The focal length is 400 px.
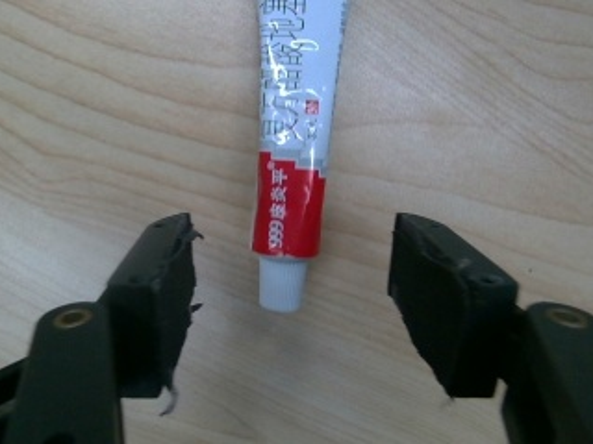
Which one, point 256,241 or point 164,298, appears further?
point 256,241

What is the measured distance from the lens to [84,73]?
11.7 centimetres

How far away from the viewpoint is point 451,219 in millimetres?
138

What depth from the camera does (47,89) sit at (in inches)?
4.62

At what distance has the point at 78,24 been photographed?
114 millimetres

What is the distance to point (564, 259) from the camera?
0.474 feet

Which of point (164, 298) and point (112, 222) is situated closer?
point (164, 298)

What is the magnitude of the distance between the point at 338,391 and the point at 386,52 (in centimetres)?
11.7

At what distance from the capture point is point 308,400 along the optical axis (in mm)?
149

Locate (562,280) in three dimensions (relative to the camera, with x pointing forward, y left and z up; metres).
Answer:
(0.146, -0.091, -0.020)

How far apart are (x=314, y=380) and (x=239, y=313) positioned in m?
0.037

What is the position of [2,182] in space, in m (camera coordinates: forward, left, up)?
(0.122, 0.096, 0.013)

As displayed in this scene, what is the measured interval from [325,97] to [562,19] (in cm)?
7.8

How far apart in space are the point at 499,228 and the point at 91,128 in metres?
0.136

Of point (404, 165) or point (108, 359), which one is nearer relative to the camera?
point (108, 359)

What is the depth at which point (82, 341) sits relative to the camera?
6.0 cm

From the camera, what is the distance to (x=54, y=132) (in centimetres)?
12.0

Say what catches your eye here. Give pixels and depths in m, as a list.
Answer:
- light wood-grain desk (8,111): 0.118 m
